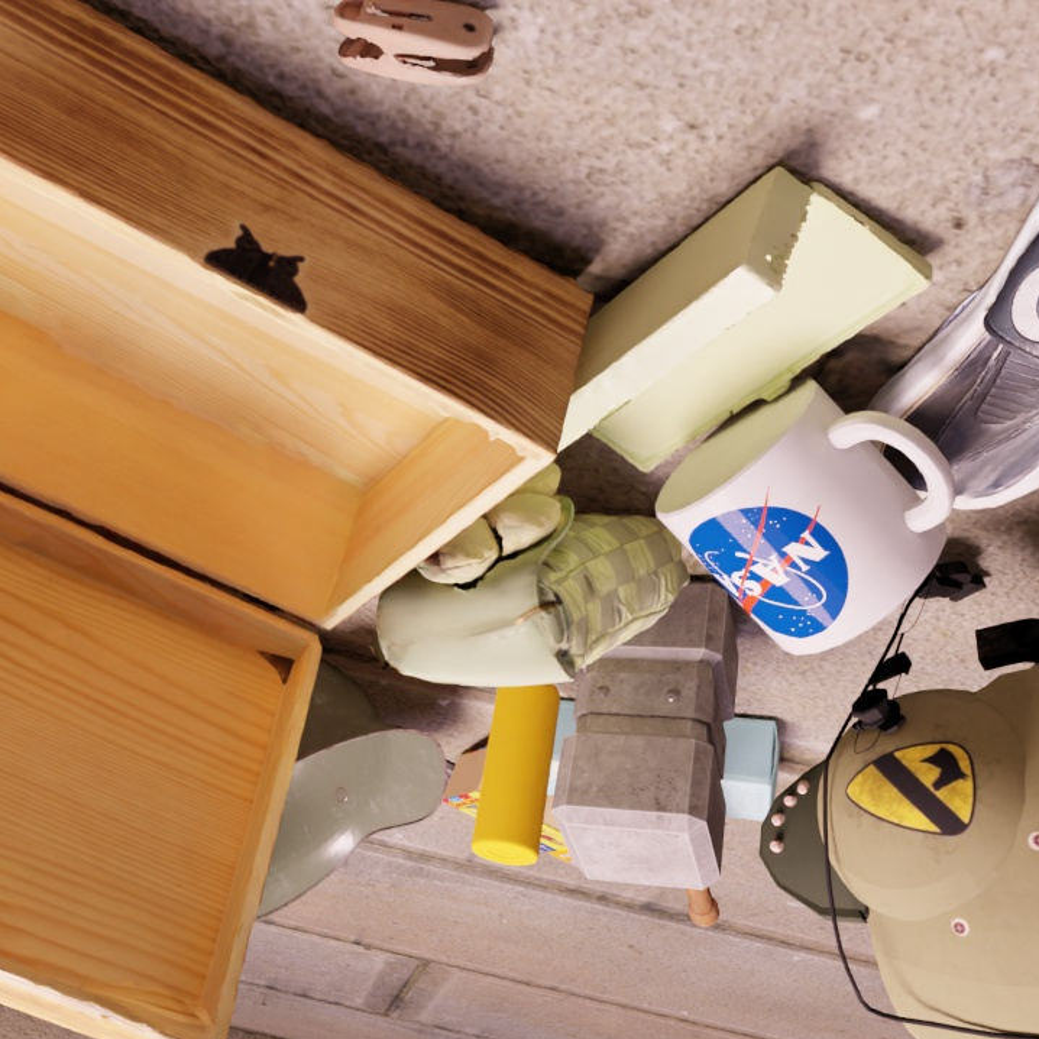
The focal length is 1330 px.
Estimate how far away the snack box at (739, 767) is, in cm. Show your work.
Endpoints: (553, 746), (778, 771)
True span ≈ 16.3 cm
Span in pixels = √((778 - 553)² + (771 - 746)²) = 226 px
Distance = focal length · true span / span in pixels = 1330 · 16.3 / 226 = 95.9 cm
